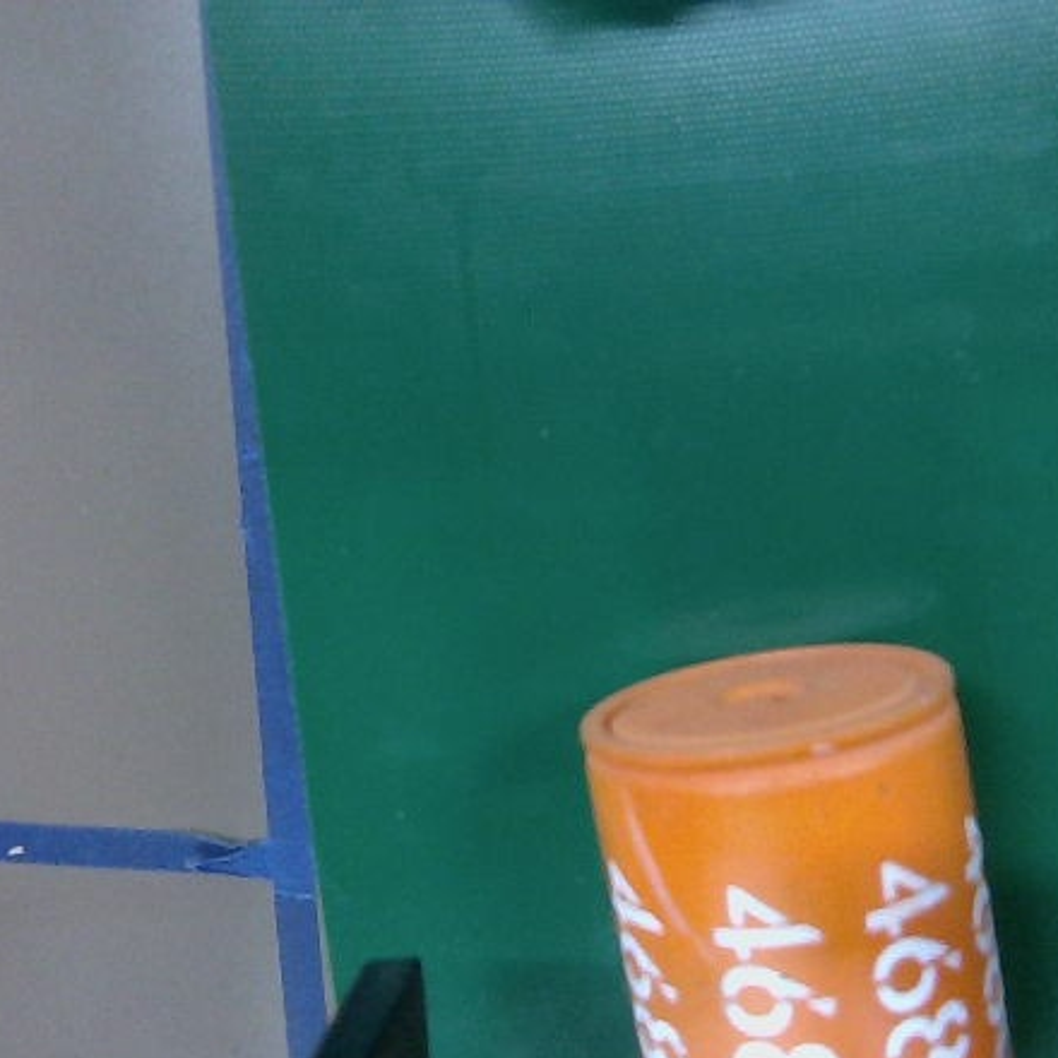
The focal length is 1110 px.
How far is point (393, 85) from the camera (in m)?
0.145
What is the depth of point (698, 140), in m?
0.142
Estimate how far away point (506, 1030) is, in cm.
16.7
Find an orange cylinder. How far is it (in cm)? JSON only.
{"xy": [780, 794], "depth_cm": 11.9}
